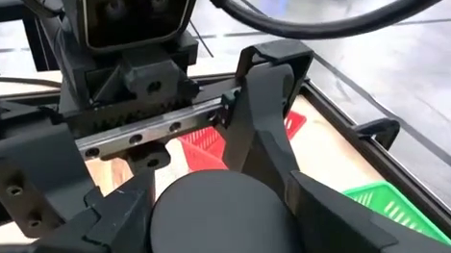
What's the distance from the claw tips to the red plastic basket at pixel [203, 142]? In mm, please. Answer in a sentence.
Measured at the fingertips, my distance to the red plastic basket at pixel [203, 142] is 305 mm.
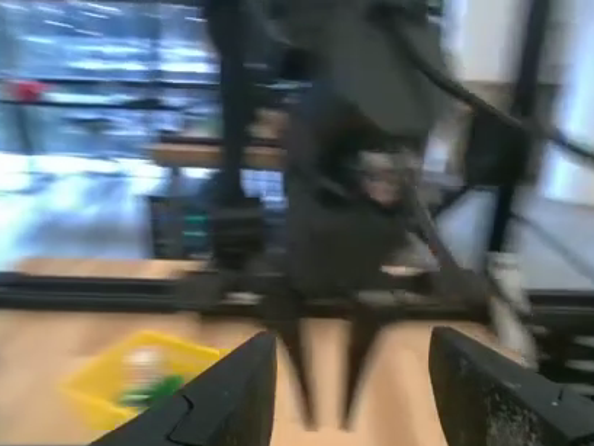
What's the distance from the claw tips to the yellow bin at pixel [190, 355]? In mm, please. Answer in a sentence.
Measured at the fingertips, my distance to the yellow bin at pixel [190, 355] is 438 mm.
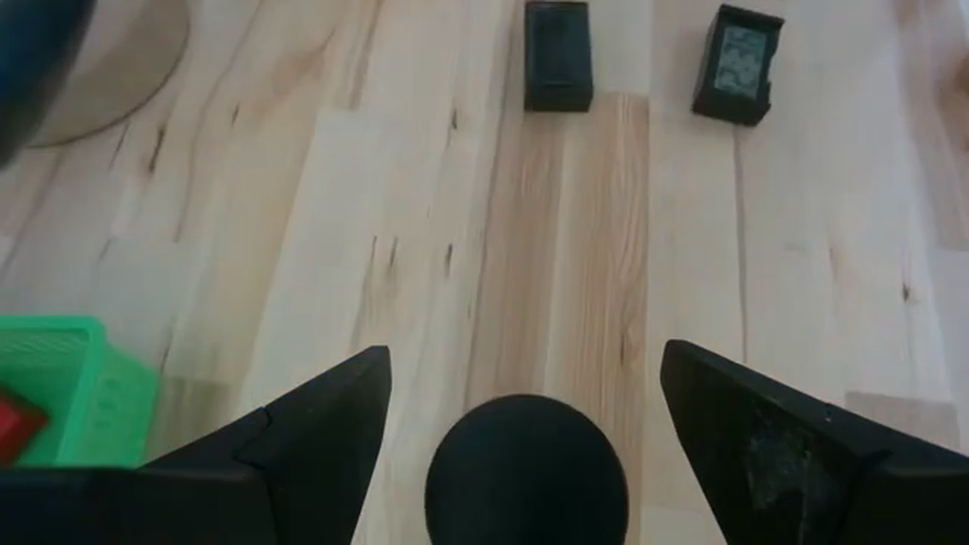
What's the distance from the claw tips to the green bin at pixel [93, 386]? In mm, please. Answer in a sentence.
Measured at the fingertips, my distance to the green bin at pixel [93, 386] is 156 mm.
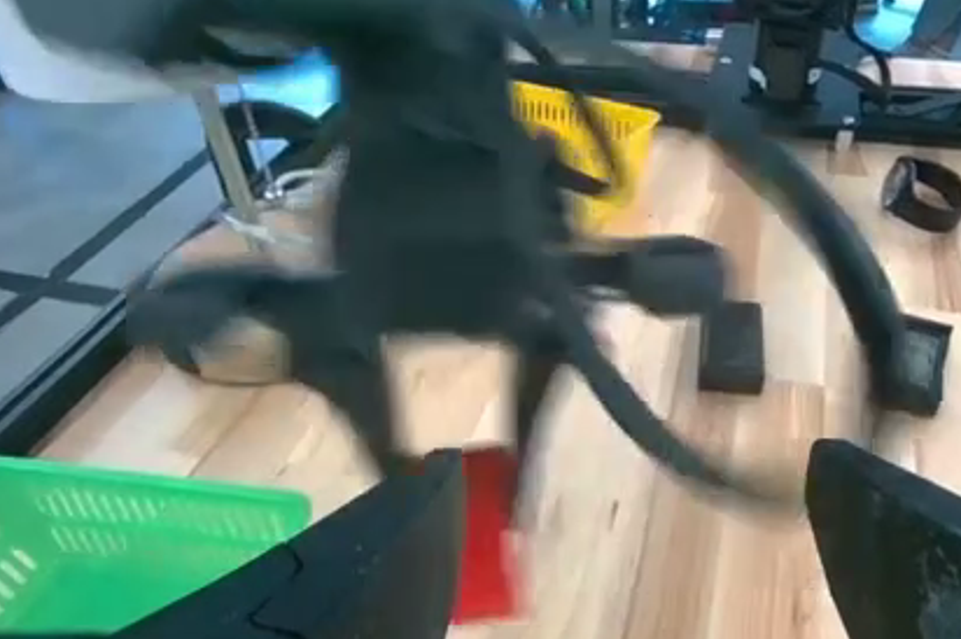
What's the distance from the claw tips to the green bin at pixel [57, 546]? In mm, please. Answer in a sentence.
Measured at the fingertips, my distance to the green bin at pixel [57, 546] is 337 mm.
